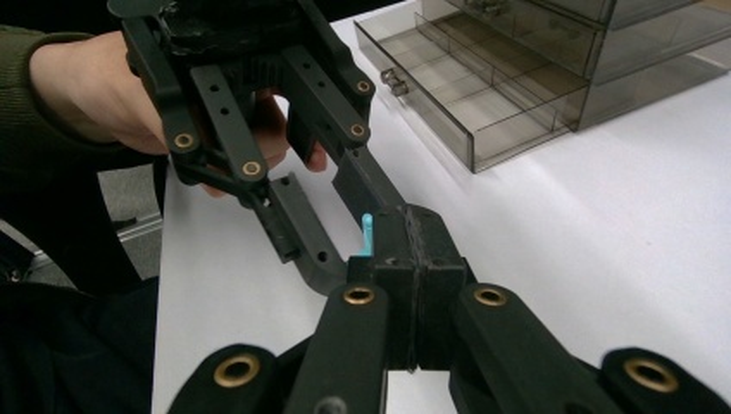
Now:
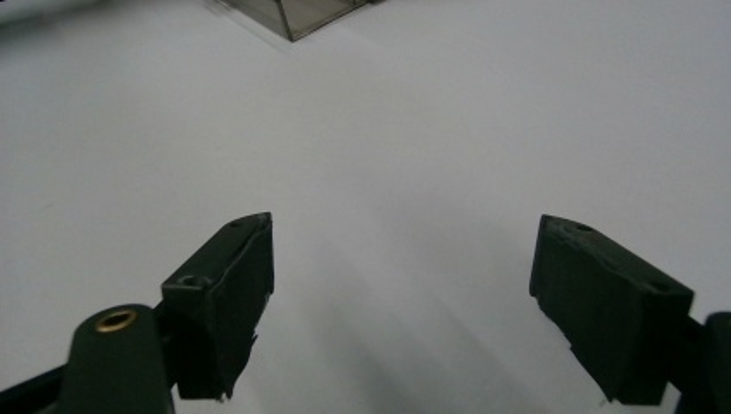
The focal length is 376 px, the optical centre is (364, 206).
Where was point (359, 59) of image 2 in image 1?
[556, 222]
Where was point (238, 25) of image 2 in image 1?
[412, 128]
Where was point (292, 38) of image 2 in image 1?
[474, 169]
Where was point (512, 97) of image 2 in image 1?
out of view
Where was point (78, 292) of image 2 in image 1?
out of view
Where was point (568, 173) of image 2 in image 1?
out of view
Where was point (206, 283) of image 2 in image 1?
on the gripper
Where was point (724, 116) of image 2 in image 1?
out of view
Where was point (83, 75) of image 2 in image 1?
hidden
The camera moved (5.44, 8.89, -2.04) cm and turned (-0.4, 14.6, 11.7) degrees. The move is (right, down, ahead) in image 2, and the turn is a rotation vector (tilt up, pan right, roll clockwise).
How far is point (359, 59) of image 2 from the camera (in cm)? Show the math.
Match in image 1: (556, 222)
Lens distortion: small
Without the rotation = (556, 222) rotated by (0.4, -14.6, -11.7) degrees = (447, 192)
Disparity in y = 192 - 59 = 133 px
Pixels from centre = 192 - 206 = -14 px
Depth = (focal length × move down - pixels from centre × move ahead) / disparity = (376 × 8.89 - (-14) × (-2.04)) / 133 = (3342.64 - 28.56) / 133 = 3314.08 / 133 = 24.9 cm
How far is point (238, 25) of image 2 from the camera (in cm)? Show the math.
Match in image 1: (412, 128)
Lens distortion: small
Without the rotation = (412, 128) rotated by (0.4, -14.6, -11.7) degrees = (299, 126)
Disparity in y = 126 - 25 = 101 px
Pixels from centre = 126 - 206 = -80 px
Depth = (focal length × move down - pixels from centre × move ahead) / disparity = (376 × 8.89 - (-80) × (-2.04)) / 101 = (3342.64 - 163.2) / 101 = 3179.44 / 101 = 31.5 cm
